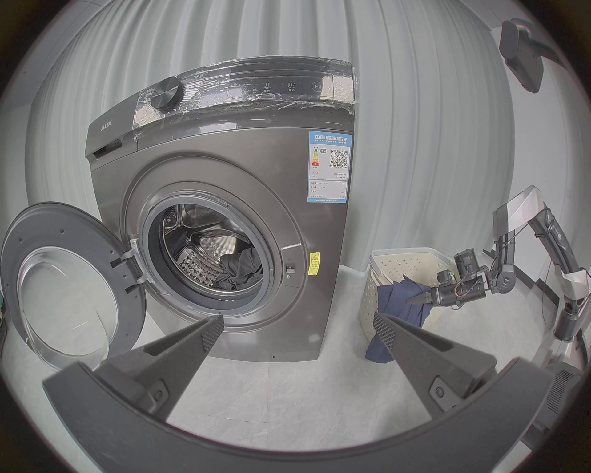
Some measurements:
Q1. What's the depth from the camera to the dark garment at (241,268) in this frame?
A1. 525 millimetres

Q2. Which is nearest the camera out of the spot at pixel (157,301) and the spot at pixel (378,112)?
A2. The spot at pixel (157,301)

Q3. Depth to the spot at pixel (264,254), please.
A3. 299 millimetres

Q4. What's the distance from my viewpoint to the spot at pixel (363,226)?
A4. 898 millimetres

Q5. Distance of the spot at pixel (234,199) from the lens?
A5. 259 millimetres

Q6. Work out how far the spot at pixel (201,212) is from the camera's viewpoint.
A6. 567 millimetres

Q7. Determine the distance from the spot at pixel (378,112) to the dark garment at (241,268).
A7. 954 millimetres

